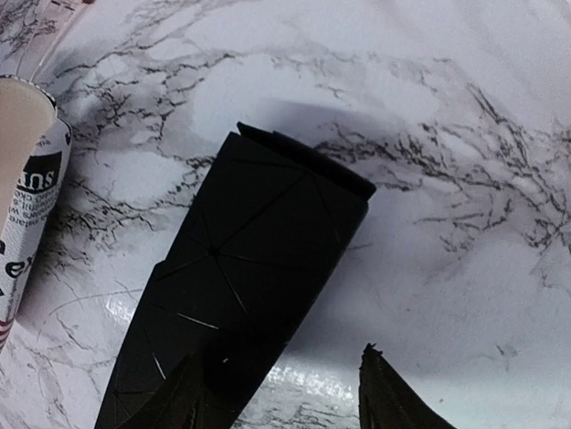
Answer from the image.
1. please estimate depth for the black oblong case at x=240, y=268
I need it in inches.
3.6 in
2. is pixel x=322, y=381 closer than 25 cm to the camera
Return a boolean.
true
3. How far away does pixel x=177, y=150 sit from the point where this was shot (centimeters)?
13.3 cm
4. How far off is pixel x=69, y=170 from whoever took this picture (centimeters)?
14.5 cm
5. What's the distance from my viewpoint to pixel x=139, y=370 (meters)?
0.099 m
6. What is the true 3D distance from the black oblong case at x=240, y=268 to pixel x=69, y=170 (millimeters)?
124 mm
